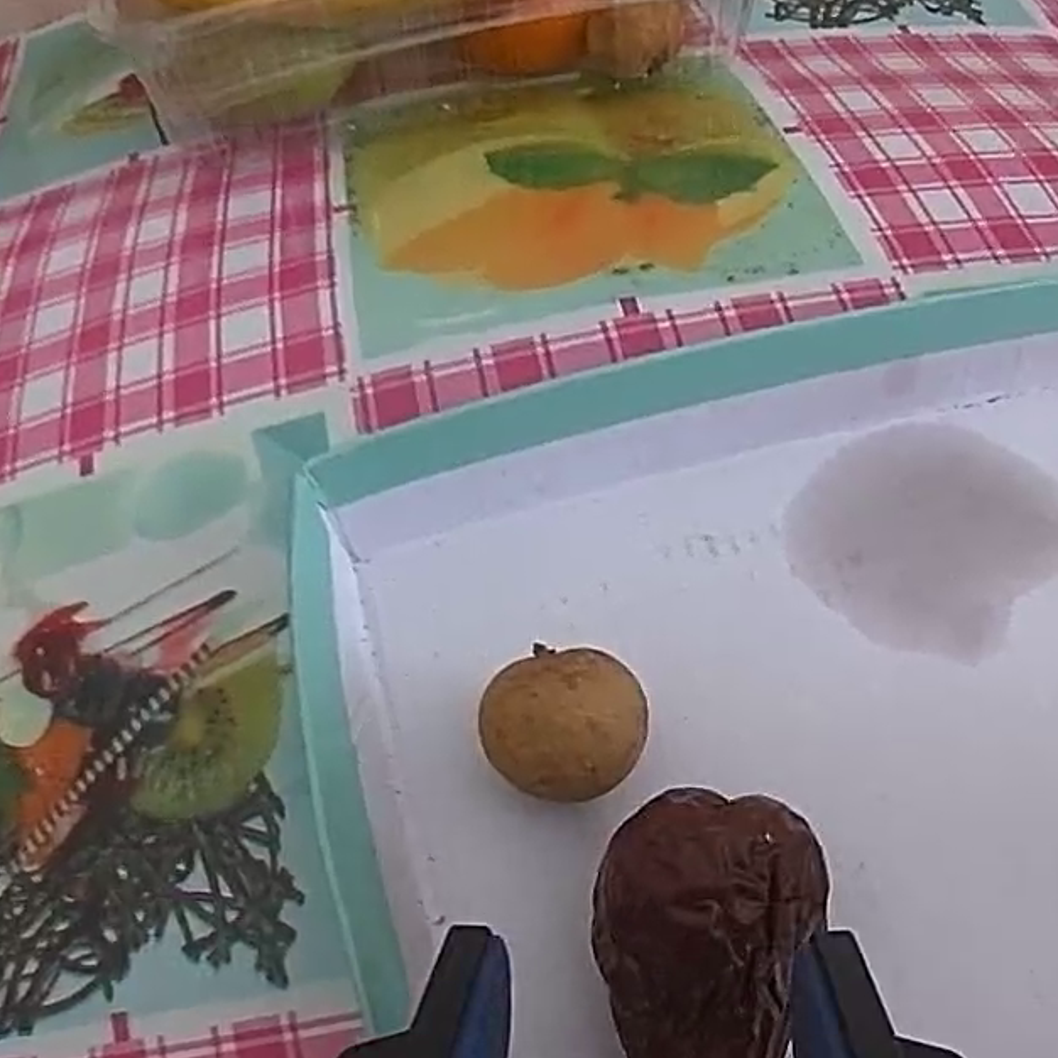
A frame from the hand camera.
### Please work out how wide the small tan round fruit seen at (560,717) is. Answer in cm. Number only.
2.6

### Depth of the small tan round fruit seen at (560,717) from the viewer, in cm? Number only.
15.4

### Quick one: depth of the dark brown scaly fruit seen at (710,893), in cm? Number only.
13.6

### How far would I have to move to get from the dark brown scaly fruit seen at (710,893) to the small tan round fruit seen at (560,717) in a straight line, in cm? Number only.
3.6

